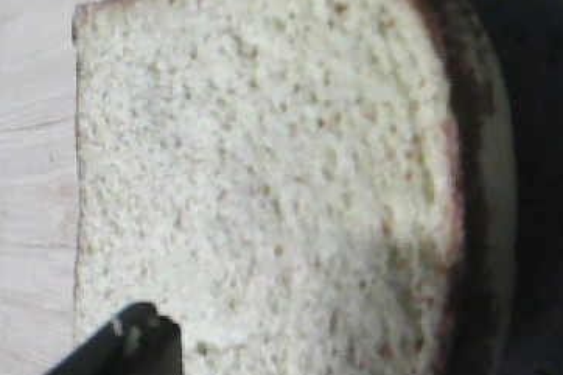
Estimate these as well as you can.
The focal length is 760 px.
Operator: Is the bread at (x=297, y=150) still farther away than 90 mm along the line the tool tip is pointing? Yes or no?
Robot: No
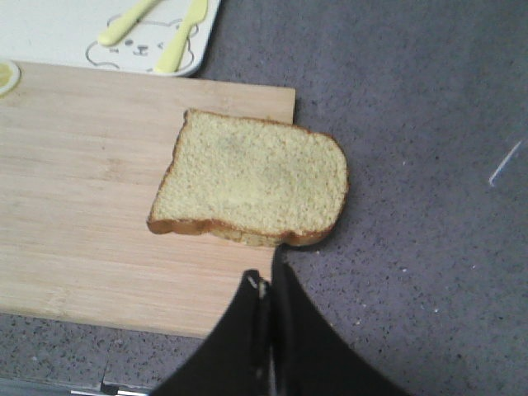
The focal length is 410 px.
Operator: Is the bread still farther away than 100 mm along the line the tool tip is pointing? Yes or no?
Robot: Yes
